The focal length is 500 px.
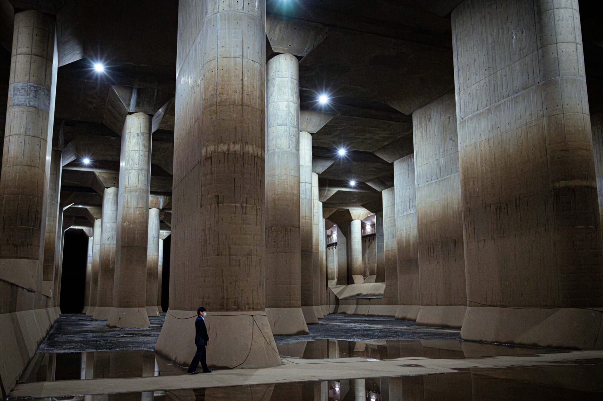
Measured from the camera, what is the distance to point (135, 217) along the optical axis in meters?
26.5

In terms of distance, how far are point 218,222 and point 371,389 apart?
183 inches

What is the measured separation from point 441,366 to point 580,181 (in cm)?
745

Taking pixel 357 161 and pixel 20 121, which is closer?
pixel 20 121

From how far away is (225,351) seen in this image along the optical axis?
31.0ft

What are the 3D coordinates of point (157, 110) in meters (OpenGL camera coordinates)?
(-7.88, 4.95, -27.53)

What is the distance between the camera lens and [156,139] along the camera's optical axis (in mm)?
33625

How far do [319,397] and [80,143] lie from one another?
1278 inches

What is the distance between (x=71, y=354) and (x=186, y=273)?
3.81m

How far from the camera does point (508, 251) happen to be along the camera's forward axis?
1502 centimetres

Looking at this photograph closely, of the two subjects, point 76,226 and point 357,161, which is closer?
point 357,161

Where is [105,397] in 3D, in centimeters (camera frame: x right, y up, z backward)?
(-258, -260, -660)

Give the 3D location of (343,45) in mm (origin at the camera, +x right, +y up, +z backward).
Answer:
(1853, 6851, -22141)

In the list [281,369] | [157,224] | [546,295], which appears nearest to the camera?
[281,369]

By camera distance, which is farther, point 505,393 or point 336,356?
point 336,356

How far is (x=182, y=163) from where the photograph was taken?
42.0ft

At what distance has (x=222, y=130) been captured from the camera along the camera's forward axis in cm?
1054

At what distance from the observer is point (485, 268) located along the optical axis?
15.8m

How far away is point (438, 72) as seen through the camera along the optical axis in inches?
961

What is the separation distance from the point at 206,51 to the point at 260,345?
6.43 meters

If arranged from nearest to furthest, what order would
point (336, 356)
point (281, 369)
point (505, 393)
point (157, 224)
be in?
point (505, 393) → point (281, 369) → point (336, 356) → point (157, 224)

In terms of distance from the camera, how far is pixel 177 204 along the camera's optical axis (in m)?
13.0

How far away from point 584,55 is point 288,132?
43.4ft
